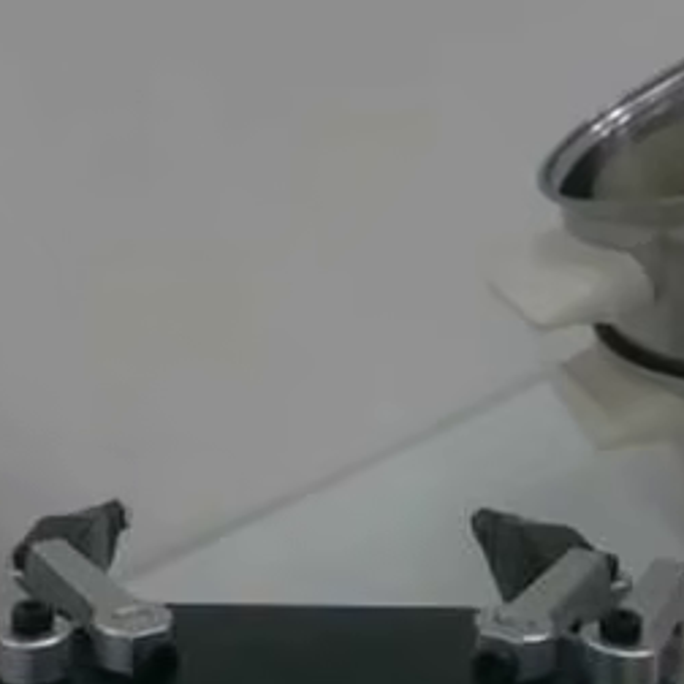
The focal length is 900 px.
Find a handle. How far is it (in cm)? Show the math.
Location: (574, 283)
Edge pixels: (529, 321), (616, 251)
Size in the image = sqrt((616 - 529)^2 + (321 - 251)^2) = 112 px
Physical size: about 4.5 cm
Distance = focal length * physical size / size in the image = 900 * 4.5 / 112 = 36.2 cm
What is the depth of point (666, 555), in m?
0.48
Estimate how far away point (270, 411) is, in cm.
72.2
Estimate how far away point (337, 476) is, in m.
0.73
